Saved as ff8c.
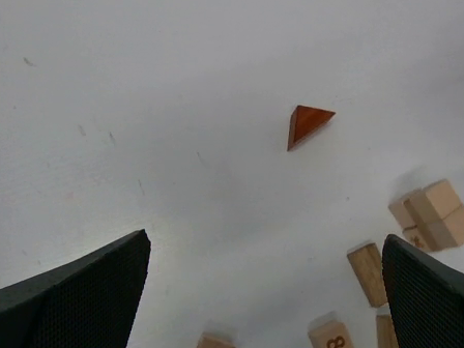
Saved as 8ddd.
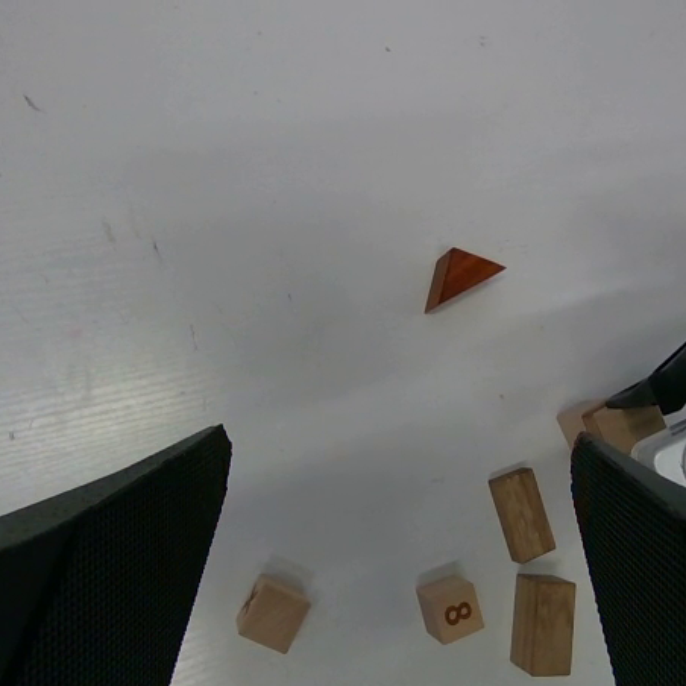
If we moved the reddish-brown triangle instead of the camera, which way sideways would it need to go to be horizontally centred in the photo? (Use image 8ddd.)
Left.
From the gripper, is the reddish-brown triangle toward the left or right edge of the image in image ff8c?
Right.
